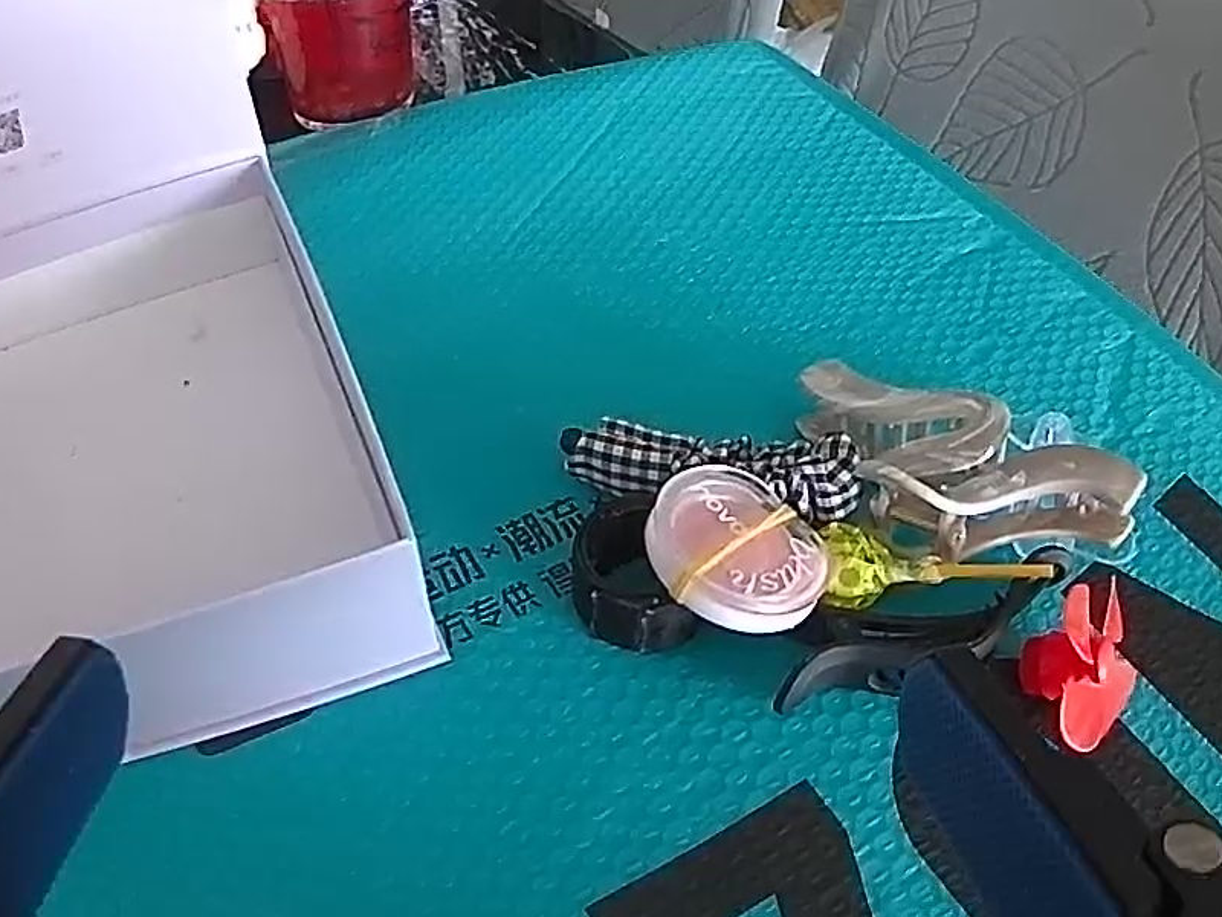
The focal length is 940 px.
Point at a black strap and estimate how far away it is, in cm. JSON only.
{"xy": [622, 593], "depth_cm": 25.6}
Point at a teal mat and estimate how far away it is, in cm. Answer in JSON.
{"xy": [660, 255], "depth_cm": 40.5}
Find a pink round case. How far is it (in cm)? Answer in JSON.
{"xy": [737, 555], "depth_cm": 24.7}
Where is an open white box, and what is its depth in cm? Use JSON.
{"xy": [78, 471], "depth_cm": 33.0}
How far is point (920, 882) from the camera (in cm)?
20.4
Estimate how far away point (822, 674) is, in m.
0.24
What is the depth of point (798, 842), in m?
0.22
